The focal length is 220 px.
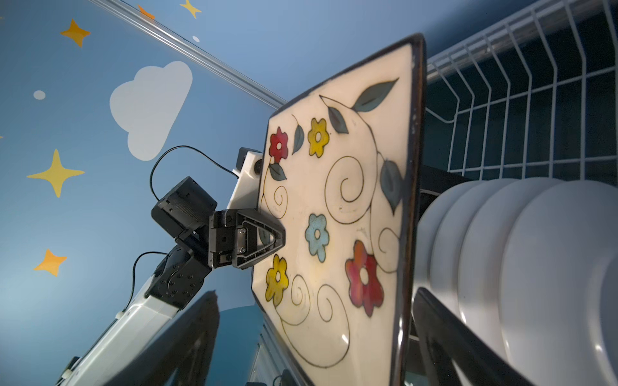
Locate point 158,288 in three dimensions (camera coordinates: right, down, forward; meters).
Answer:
(-0.208, 0.144, 0.293)

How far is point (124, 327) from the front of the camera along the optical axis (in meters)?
0.291

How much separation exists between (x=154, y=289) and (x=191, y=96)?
59.5 centimetres

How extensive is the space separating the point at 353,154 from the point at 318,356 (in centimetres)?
14.2

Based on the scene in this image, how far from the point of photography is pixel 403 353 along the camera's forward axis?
114mm

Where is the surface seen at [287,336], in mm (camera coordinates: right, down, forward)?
(-20, 135, 194)

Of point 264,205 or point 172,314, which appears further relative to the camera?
point 172,314

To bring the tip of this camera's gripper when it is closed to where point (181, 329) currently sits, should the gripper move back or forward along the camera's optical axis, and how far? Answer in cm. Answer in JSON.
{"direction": "back", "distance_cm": 2.4}

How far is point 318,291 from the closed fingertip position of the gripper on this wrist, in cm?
9.0

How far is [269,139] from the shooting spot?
0.274 metres

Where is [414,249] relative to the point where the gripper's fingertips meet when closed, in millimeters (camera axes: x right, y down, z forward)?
(57, -14, 21)

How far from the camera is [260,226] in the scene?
9.82 inches

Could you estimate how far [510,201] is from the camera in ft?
0.608

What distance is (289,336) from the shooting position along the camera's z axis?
192 mm

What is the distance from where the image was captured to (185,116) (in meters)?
0.699

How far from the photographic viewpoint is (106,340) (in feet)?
0.951

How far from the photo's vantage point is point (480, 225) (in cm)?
18.5

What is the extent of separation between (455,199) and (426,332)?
0.577ft

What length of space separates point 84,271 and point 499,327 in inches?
34.09

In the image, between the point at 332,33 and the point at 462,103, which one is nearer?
the point at 462,103

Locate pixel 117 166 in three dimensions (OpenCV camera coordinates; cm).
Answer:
(-55.1, -2.6, 61.6)

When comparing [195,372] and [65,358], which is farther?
[65,358]

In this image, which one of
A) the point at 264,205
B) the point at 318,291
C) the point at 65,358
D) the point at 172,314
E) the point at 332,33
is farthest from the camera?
the point at 65,358

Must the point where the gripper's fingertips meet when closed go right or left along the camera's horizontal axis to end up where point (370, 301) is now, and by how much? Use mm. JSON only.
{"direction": "right", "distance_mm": 38}

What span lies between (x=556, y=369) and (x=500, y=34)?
378 millimetres

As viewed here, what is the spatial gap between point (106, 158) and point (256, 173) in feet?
1.949

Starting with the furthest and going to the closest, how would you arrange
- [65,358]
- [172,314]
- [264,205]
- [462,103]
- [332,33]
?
[65,358] → [332,33] → [462,103] → [172,314] → [264,205]
